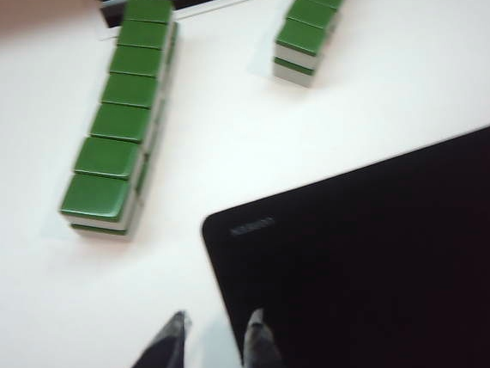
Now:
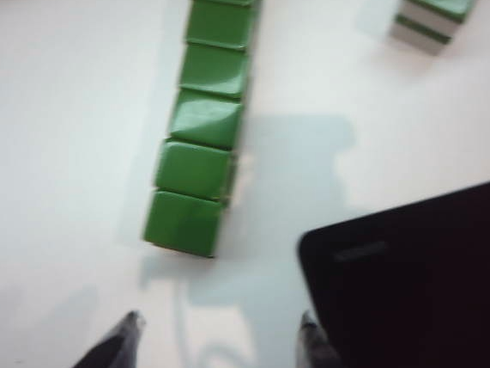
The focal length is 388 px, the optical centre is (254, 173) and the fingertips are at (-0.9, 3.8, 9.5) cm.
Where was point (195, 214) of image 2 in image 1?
[107, 188]
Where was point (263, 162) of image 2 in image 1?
[173, 165]
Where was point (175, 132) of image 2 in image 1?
[94, 131]
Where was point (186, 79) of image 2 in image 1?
[107, 97]
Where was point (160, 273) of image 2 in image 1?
[77, 260]
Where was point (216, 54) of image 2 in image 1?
[132, 79]
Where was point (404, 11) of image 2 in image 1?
[278, 53]
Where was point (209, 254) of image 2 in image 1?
[121, 225]
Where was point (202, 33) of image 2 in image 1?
[123, 67]
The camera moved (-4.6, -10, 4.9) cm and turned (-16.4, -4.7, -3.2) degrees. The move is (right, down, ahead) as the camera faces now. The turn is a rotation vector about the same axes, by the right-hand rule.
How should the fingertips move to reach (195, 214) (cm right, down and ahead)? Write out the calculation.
In image 1: (107, 188)
Lens distortion: small
With the camera's turn undone = (107, 188) rotated by (16.4, 4.7, 3.2) degrees = (141, 69)
Disparity in y = 69 - 214 = -145 px
Pixels from centre = 69 - 173 = -104 px
Depth = (focal length × move down - pixels from centre × move ahead) / disparity = (388 × (-10) - (-104) × 4.9) / (-145) = (-3880 - (-509.6)) / (-145) = -3370.4 / (-145) = 23.2 cm
Right of the camera = (x - centre x) × depth / focal length = (195 - 254) × 23.2 / 388 = -3.5 cm
Down from the camera = (y - centre y) × depth / focal length = (214 - 173) × 23.2 / 388 = 2.5 cm
Offset = (right, down, depth) - fingertips = (-3.5, 2.5, 23.2) - (-0.9, 3.8, 9.5) = (-2.6, -1.3, 13.7) cm
Between the fingers? no
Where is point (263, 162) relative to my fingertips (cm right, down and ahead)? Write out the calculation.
In image 1: (173, 165)
Lens distortion: small
With the camera's turn undone = (173, 165) rotated by (16.4, 4.7, 3.2) degrees = (207, 47)
Disparity in y = 47 - 162 = -115 px
Pixels from centre = 47 - 173 = -126 px
Depth = (focal length × move down - pixels from centre × move ahead) / disparity = (388 × (-10) - (-126) × 4.9) / (-115) = (-3880 - (-617.4)) / (-115) = -3262.6 / (-115) = 28.4 cm
Right of the camera = (x - centre x) × depth / focal length = (263 - 254) × 28.4 / 388 = 0.7 cm
Down from the camera = (y - centre y) × depth / focal length = (162 - 173) × 28.4 / 388 = -0.8 cm
Offset = (right, down, depth) - fingertips = (0.7, -0.8, 28.4) - (-0.9, 3.8, 9.5) = (1.6, -4.6, 18.9) cm
Between the fingers? no
